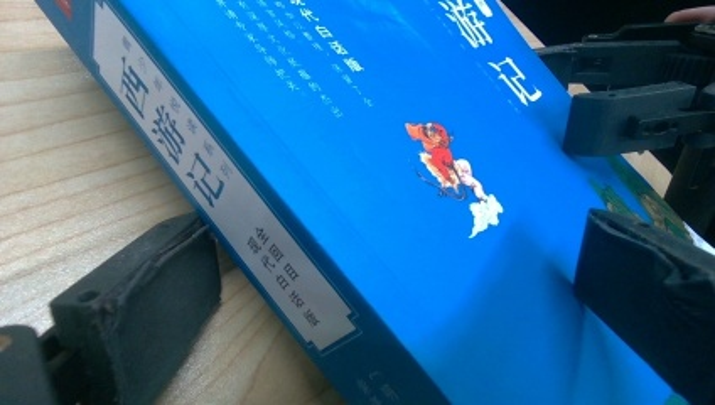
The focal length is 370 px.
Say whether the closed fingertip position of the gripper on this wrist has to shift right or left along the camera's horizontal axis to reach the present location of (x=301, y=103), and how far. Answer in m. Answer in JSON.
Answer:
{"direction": "left", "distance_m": 0.021}

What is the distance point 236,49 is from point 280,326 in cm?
7.0

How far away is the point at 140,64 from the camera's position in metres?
0.073

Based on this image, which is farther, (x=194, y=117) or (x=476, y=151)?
(x=476, y=151)

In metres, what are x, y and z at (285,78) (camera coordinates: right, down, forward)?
(-0.015, -0.025, 0.073)

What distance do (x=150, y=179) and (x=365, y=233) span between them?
0.240ft

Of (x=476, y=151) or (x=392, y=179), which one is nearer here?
(x=392, y=179)

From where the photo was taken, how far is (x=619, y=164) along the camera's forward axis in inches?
6.78

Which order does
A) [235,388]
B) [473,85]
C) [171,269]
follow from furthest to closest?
[473,85] → [235,388] → [171,269]

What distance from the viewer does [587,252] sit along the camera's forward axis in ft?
0.274

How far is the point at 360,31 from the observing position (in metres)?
0.097

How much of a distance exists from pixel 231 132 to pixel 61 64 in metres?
0.082

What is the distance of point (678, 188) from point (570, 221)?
14.0 cm

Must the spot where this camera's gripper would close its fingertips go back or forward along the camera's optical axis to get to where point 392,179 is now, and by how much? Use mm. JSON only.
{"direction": "back", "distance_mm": 38}

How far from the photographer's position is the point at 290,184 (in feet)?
0.223

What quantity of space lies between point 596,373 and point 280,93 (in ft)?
0.291

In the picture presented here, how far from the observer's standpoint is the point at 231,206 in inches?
2.64

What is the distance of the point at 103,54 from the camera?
8.1 centimetres

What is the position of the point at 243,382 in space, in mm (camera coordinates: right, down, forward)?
(-28, 44, 89)

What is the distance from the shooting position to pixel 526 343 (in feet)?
0.239

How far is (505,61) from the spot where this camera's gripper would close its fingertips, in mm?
99

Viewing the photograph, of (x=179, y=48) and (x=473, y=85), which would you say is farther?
(x=473, y=85)

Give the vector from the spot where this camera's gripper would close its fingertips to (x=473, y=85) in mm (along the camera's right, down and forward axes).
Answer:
(28, -46, 7)

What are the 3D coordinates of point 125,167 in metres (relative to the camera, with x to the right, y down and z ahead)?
(-0.065, -0.010, 0.102)

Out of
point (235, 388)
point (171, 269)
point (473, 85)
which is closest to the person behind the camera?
point (171, 269)

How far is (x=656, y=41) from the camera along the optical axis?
18.2cm

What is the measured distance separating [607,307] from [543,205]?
3.2 centimetres
